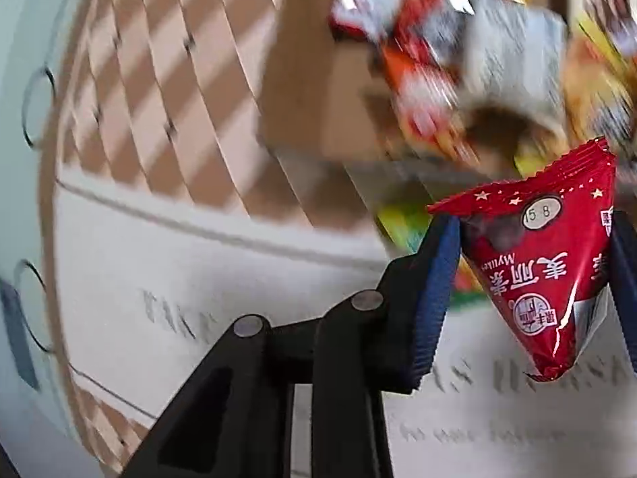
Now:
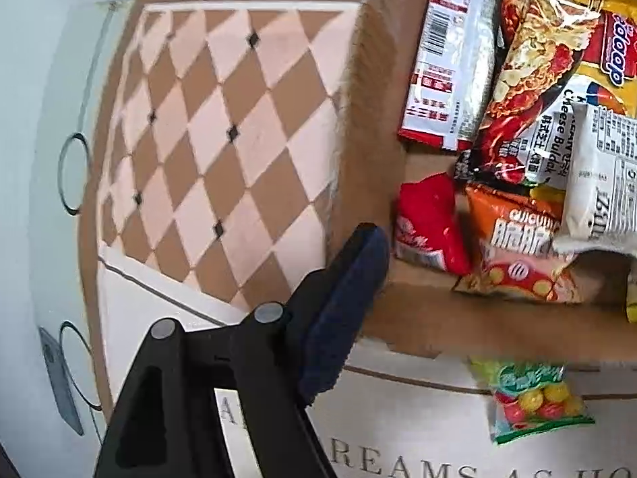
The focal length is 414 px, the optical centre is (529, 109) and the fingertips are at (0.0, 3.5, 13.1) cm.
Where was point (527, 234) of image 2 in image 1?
[433, 96]
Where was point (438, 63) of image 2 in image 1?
out of view
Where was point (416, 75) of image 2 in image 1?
out of view
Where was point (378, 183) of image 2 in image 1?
[310, 62]
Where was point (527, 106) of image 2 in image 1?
[436, 0]
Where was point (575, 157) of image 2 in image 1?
[471, 32]
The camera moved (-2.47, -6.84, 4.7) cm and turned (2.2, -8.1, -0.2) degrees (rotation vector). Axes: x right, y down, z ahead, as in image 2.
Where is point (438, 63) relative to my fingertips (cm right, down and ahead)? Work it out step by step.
Match in image 1: out of view, so can't triangulate
Depth ≈ 26.6 cm
Right of the camera ≈ -6.0 cm
Down from the camera ≈ -3.1 cm
From the fingertips = (right, down, depth) − fingertips = (-6.0, -3.1, 26.6) − (0.0, 3.5, 13.1) = (-6.0, -6.6, 13.5) cm
If I closed now, would that point be between the fingertips? no
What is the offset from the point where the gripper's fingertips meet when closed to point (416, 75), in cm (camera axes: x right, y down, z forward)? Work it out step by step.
Match in image 1: out of view, so can't triangulate
Depth ≈ 25.7 cm
Right of the camera ≈ -7.2 cm
Down from the camera ≈ -2.2 cm
From the fingertips = (right, down, depth) − fingertips = (-7.2, -2.2, 25.7) − (0.0, 3.5, 13.1) = (-7.2, -5.7, 12.6) cm
If I closed now, would that point be between the fingertips? no
